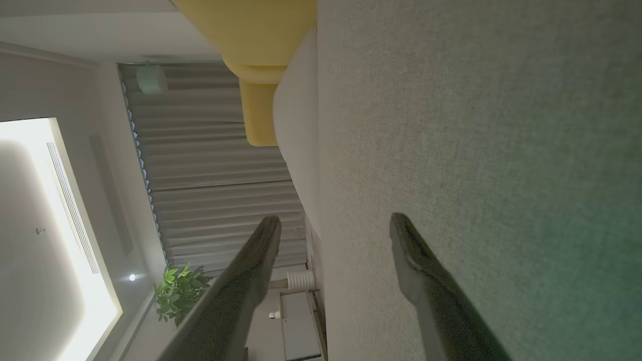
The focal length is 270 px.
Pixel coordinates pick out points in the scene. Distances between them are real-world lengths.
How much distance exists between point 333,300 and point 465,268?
29.5 cm

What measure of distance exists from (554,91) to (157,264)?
15.336 feet

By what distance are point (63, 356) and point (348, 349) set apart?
11.751 ft

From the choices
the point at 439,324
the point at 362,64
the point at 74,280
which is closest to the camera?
the point at 439,324

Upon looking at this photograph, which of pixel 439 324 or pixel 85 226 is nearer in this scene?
pixel 439 324

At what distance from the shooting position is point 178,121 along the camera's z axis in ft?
11.722

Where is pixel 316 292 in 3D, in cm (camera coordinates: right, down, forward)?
(-6.0, 140.1, 329.0)

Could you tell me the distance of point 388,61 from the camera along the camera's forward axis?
6.54 inches

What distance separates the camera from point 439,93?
126 mm

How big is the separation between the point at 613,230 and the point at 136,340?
13.313 ft

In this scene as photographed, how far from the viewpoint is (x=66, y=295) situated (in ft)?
8.654

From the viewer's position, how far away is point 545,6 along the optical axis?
0.079 m

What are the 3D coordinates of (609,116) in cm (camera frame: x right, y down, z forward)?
(7.5, -1.7, 6.6)

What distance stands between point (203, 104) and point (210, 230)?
1.753 m

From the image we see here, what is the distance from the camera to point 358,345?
0.269 meters

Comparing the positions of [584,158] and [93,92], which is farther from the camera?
[93,92]

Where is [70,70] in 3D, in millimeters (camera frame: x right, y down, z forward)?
(-2629, -1159, 2901)

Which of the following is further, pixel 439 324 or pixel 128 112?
pixel 128 112

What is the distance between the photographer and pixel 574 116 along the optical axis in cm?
7.4

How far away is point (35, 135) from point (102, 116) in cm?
92.4

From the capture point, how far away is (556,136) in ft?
0.259

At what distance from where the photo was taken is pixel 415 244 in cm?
8.6

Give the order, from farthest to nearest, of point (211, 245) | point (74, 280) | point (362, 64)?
point (211, 245), point (74, 280), point (362, 64)
